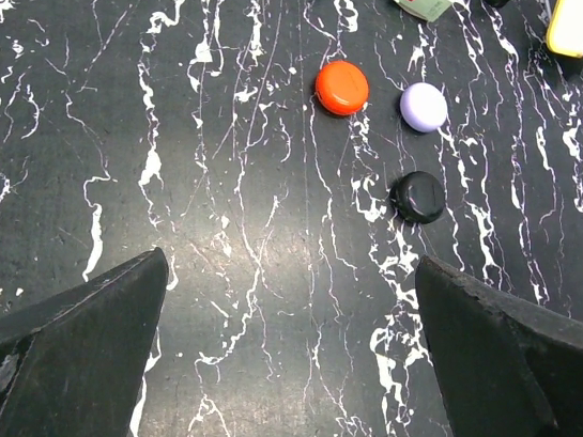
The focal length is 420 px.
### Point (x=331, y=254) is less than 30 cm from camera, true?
No.

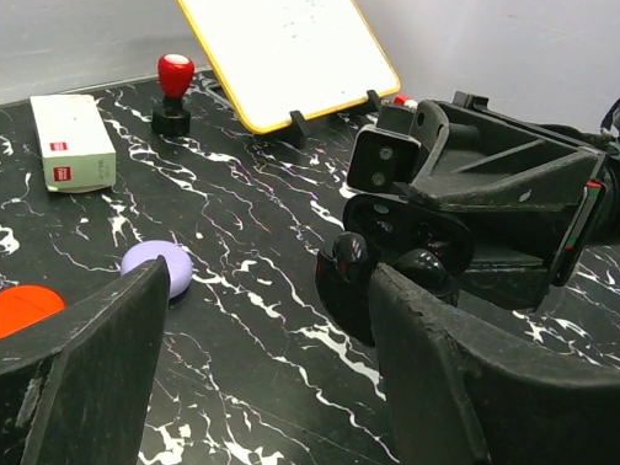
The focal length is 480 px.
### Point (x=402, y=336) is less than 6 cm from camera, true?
No.

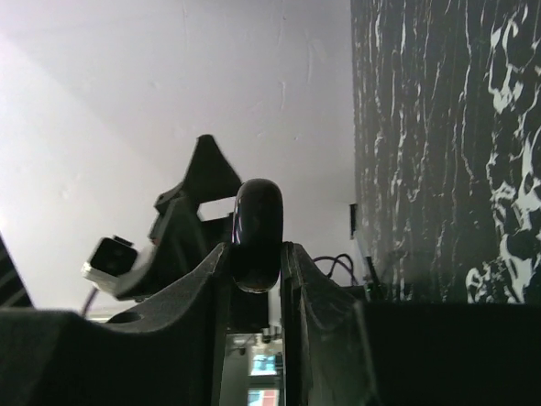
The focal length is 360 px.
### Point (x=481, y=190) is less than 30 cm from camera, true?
Yes.

